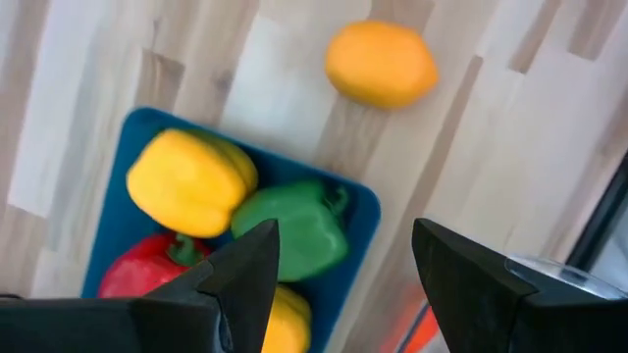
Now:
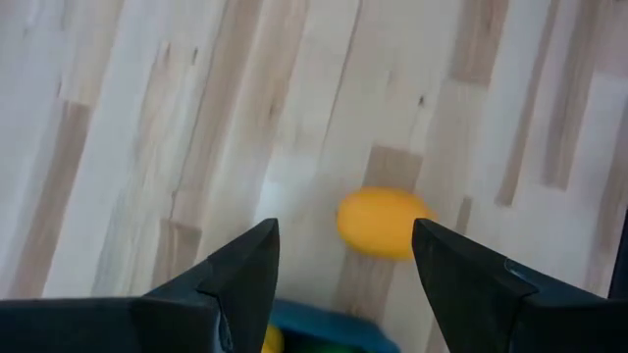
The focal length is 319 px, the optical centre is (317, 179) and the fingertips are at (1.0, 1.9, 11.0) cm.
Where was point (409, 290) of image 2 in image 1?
[400, 146]
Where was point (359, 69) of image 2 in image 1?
out of view
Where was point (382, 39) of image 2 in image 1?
out of view
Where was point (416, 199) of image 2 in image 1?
[423, 44]
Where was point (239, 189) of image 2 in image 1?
[230, 19]
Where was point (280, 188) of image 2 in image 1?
[273, 27]
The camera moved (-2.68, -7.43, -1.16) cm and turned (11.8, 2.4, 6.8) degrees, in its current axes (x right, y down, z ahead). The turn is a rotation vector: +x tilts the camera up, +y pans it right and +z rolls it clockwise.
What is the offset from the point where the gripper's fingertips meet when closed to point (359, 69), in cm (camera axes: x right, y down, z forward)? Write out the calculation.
Match in image 1: out of view, so can't triangulate
Estimated depth ≈ 29.3 cm
Right of the camera = (x − centre x) × depth / focal length = (359 − 317) × 29.3 / 319 = 3.9 cm
Down from the camera = (y − centre y) × depth / focal length = (69 − 179) × 29.3 / 319 = -10.1 cm
From the fingertips = (right, down, depth) − fingertips = (3.9, -10.1, 29.3) − (1.0, 1.9, 11.0) = (2.9, -12.0, 18.3) cm
Between the fingers? no
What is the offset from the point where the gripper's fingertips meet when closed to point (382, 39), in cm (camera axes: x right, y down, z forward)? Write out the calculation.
Match in image 1: out of view, so can't triangulate
Estimated depth ≈ 29.3 cm
Right of the camera = (x − centre x) × depth / focal length = (382 − 317) × 29.3 / 319 = 6.0 cm
Down from the camera = (y − centre y) × depth / focal length = (39 − 179) × 29.3 / 319 = -12.9 cm
From the fingertips = (right, down, depth) − fingertips = (6.0, -12.9, 29.3) − (1.0, 1.9, 11.0) = (5.0, -14.8, 18.3) cm
Between the fingers? no
